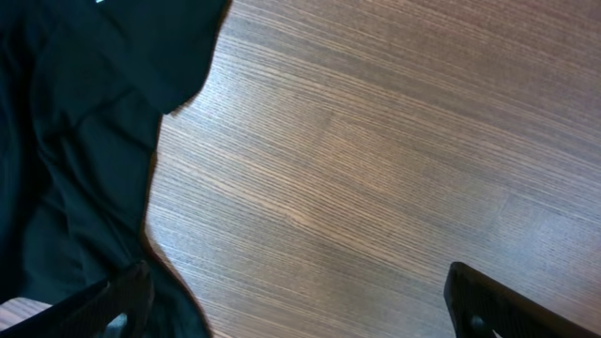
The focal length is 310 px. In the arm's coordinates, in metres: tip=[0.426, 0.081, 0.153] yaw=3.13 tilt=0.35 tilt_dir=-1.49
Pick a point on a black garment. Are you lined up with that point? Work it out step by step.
Black garment: pixel (105, 61)
Where the gripper would land: (306, 188)
Error right in the image ≈ -0.159 m
Error up in the image ≈ 0.102 m
Image right, in the arm's axes = (cos(yaw), sin(yaw)) = (cos(3.13), sin(3.13)) = (-1.000, 0.012)
Image up, in the arm's axes = (-sin(yaw), cos(yaw)) = (-0.012, -1.000)
Move = error right * image right + error up * image up = -0.159 * (-1.000, 0.012) + 0.102 * (-0.012, -1.000) = (0.158, -0.104) m
Goal = tip + move = (0.426, 0.081) + (0.158, -0.104) = (0.584, -0.023) m
Distance to move = sqrt(0.158^2 + (-0.104)^2) = 0.189 m
Lined up (within 0.02 m)? 0.189 >= 0.02, so no
